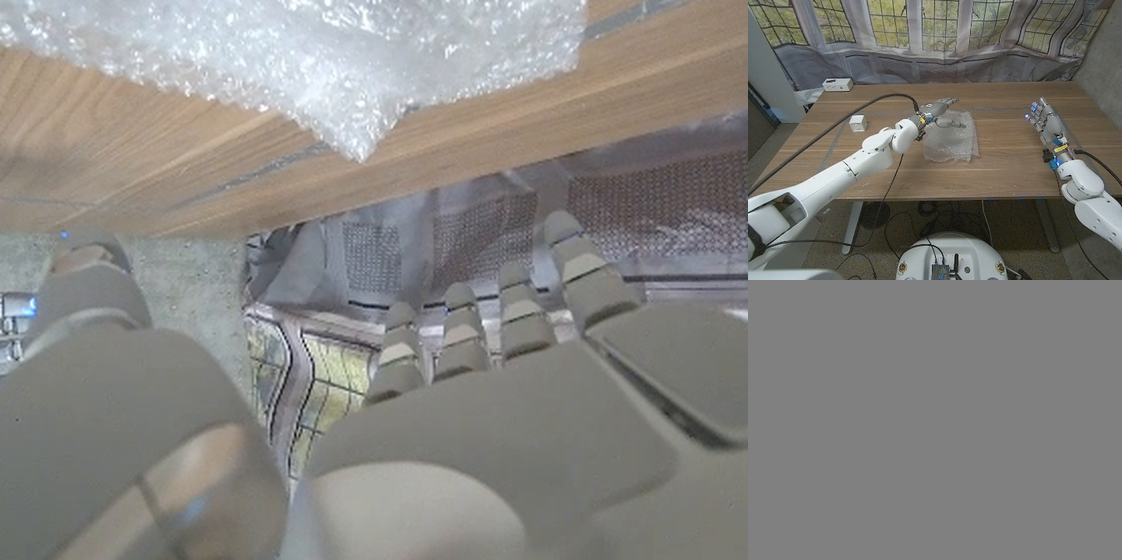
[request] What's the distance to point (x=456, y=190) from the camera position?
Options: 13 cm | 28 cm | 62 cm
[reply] 62 cm
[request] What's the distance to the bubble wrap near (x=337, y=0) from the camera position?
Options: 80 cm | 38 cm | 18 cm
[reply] 18 cm
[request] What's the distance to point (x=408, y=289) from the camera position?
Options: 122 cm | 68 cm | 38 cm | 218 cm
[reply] 68 cm
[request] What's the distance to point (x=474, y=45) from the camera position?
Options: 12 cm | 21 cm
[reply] 21 cm
